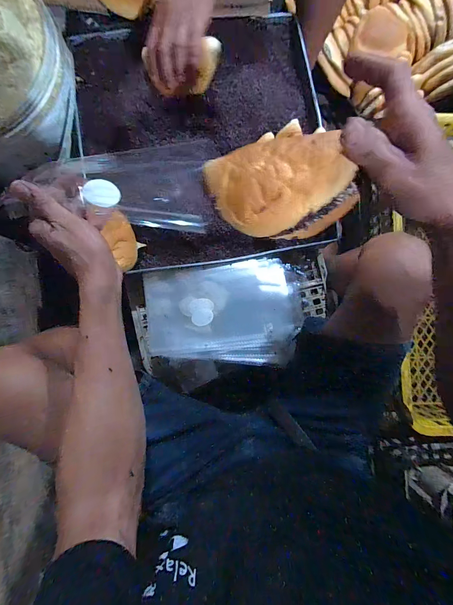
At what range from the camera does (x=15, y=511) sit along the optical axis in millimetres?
485

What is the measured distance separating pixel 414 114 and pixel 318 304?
1.301 ft

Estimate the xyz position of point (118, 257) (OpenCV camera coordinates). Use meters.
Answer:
(-0.180, -0.075, 0.468)

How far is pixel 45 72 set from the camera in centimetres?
43.8

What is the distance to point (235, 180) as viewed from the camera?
240 millimetres

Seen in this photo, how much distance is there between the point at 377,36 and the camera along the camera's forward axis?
675mm

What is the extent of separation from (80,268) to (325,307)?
451 mm

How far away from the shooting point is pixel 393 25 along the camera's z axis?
670mm

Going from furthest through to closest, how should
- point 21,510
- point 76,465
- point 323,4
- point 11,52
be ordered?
point 323,4
point 21,510
point 11,52
point 76,465

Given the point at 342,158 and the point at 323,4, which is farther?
the point at 323,4

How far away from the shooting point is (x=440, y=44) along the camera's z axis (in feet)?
2.46

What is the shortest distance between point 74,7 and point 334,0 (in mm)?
495

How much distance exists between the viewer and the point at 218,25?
1.717 feet

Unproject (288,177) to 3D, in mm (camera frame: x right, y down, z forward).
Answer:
(50, -101, 227)

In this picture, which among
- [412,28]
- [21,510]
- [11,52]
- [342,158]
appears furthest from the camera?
[412,28]

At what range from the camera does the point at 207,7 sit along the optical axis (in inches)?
16.85

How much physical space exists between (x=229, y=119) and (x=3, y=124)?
36.7 cm

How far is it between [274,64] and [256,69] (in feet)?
0.16

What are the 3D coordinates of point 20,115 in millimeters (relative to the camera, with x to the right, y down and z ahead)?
(-329, -298, 446)

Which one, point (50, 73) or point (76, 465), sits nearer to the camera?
point (76, 465)

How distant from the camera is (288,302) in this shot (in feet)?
1.65

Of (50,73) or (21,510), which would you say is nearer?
(50,73)

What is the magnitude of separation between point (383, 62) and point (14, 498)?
2.510ft
